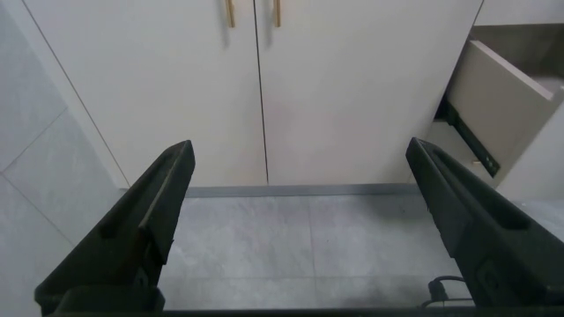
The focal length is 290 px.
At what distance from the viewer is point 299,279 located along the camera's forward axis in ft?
2.553

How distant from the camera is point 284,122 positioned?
0.697 m

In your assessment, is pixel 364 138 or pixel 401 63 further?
pixel 364 138

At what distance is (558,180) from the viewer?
0.518m

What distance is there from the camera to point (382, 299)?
2.411 feet

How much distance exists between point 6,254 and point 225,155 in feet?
1.528

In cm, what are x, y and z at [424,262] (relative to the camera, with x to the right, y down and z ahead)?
(40.3, 29.1, 80.0)

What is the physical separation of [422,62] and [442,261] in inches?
22.02

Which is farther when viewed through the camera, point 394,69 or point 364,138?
point 364,138

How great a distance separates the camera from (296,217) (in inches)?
36.23

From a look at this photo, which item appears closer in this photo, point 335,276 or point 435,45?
point 435,45

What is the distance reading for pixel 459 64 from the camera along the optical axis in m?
0.616

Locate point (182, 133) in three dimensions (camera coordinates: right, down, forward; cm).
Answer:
(-24.6, -6.8, 70.8)

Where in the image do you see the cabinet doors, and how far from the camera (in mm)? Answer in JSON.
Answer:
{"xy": [263, 79], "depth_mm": 612}

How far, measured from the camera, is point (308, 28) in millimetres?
539

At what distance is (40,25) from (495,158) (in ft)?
2.906

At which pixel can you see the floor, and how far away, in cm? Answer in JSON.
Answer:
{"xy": [291, 246], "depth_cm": 84.8}

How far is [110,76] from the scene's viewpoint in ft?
1.943

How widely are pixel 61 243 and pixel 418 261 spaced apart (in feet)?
2.933
